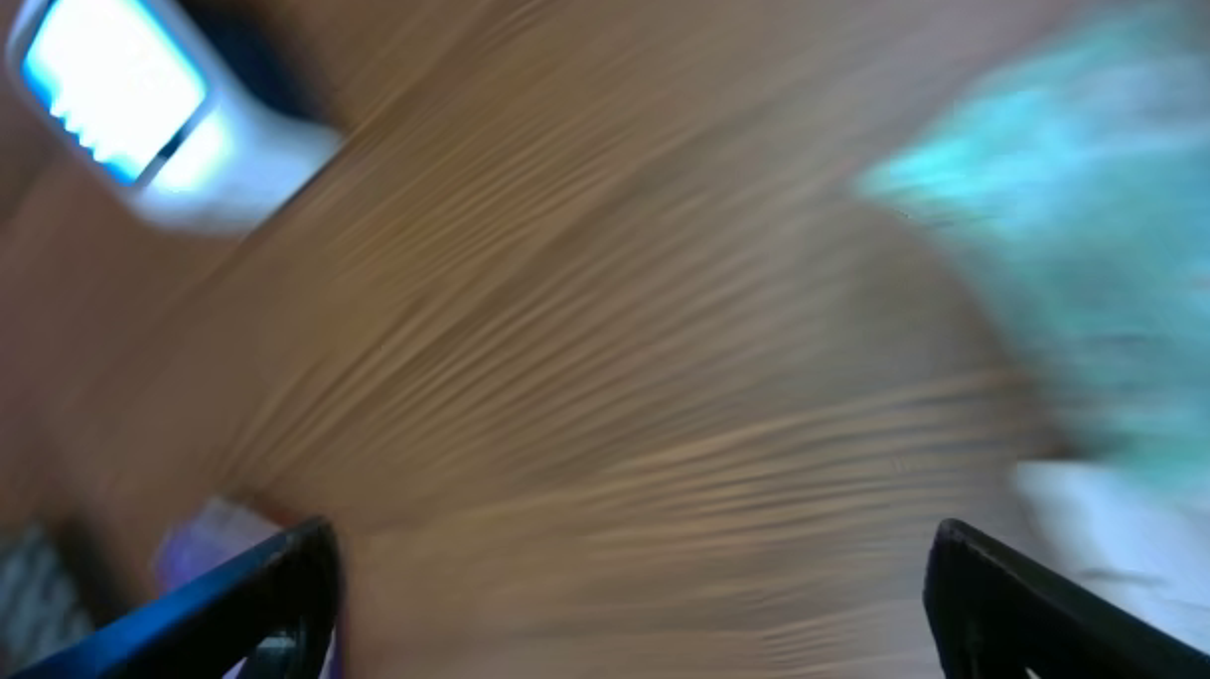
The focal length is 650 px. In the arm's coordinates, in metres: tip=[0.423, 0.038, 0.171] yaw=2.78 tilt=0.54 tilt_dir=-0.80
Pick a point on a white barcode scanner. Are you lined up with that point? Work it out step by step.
White barcode scanner: at (155, 82)
Spot straight below the gripper: (853, 324)
Error right in the image ≈ -0.331 m
Error up in the image ≈ 0.103 m
Image right, in the arm's axes = (cos(yaw), sin(yaw)) = (cos(2.78), sin(2.78)) = (-0.935, 0.354)
Image up, in the arm's axes = (-sin(yaw), cos(yaw)) = (-0.354, -0.935)
Move = error right × image right + error up × image up = -0.331 × (-0.935, 0.354) + 0.103 × (-0.354, -0.935) = (0.273, -0.213) m
Target = tip + move = (0.423, 0.038) + (0.273, -0.213) = (0.696, -0.175) m
Distance to move = √(0.273² + (-0.213)²) = 0.346 m
Lined up (within 0.02 m)? 0.346 ≥ 0.02, so no
